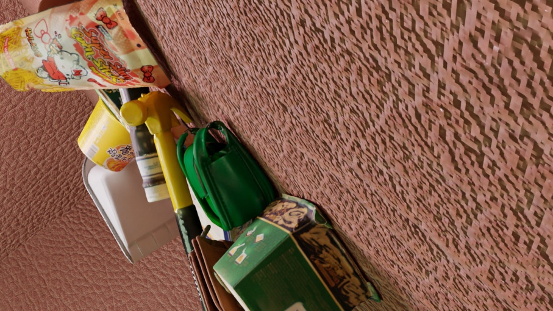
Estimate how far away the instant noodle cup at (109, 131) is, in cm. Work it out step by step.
Endpoints: (92, 110), (133, 159)
True size ≈ 12.8 cm
Apparent size = √((133 - 92)² + (159 - 110)²) = 64 px
Focal length ≈ 560 px
Depth = focal length · true size / apparent size = 560 · 12.8 / 64 = 112.0 cm
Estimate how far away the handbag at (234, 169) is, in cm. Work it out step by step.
Endpoints: (192, 129), (252, 219)
True size ≈ 12.2 cm
Apparent size = √((252 - 192)² + (219 - 129)²) = 108 px
Depth = focal length · true size / apparent size = 560 · 12.2 / 108 = 63.3 cm
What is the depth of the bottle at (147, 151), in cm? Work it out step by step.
Endpoints: (133, 87), (155, 201)
True size ≈ 15.5 cm
Apparent size = √((155 - 133)² + (201 - 87)²) = 116 px
Depth = focal length · true size / apparent size = 560 · 15.5 / 116 = 74.8 cm
